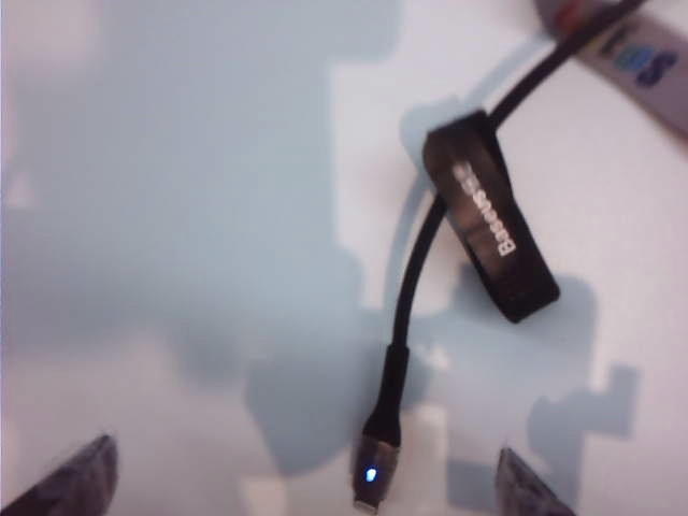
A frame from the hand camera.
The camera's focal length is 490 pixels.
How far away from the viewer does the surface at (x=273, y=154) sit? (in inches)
4.9 in
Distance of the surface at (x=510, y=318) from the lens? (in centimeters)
10.9 cm
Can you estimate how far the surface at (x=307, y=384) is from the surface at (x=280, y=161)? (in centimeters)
6.0 cm
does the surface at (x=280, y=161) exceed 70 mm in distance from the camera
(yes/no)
yes
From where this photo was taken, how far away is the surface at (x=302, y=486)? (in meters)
0.140 m
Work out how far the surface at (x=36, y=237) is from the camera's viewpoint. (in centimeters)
14.1 cm
